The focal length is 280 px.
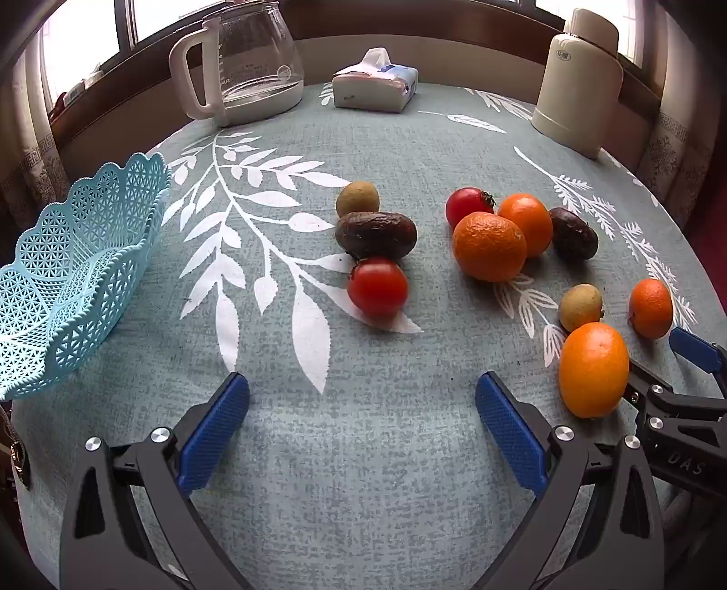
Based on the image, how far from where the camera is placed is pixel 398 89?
268mm

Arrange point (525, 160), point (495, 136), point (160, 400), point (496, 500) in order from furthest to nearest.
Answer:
1. point (495, 136)
2. point (525, 160)
3. point (160, 400)
4. point (496, 500)

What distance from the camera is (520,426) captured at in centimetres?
7.2

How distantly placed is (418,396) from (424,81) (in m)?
0.61

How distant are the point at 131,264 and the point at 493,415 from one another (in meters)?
0.17

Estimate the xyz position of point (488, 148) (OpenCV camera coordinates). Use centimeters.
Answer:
(12.9, -15.0, 23.1)

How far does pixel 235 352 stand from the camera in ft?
0.39

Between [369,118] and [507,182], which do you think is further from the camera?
[369,118]

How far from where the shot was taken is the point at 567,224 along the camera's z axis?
133mm

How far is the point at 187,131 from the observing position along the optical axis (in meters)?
0.31

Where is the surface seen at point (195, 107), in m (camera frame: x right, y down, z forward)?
(-0.213, -0.245, 0.250)

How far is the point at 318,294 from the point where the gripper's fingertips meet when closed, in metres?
0.04

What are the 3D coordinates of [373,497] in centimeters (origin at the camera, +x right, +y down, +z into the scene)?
(0.5, 7.2, 8.2)

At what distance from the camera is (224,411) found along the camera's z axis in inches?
3.43

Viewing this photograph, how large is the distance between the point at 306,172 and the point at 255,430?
0.614 feet

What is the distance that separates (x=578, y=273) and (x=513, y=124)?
0.921 feet

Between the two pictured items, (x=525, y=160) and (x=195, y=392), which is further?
(x=525, y=160)

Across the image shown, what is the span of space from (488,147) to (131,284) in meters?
0.31

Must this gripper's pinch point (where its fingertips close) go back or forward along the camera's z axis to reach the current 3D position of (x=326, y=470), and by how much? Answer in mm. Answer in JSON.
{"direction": "back", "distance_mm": 42}

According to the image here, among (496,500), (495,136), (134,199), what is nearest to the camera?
(496,500)

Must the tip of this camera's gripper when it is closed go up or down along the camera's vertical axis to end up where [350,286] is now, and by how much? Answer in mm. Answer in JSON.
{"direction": "up", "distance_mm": 40}

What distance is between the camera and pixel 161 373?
0.11 metres

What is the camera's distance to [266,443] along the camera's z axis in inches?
3.72

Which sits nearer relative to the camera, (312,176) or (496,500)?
(496,500)

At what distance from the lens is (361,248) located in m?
0.13

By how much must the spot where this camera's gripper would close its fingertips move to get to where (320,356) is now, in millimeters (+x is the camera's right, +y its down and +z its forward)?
(-17, -9, -12)

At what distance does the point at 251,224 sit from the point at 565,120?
1.403ft
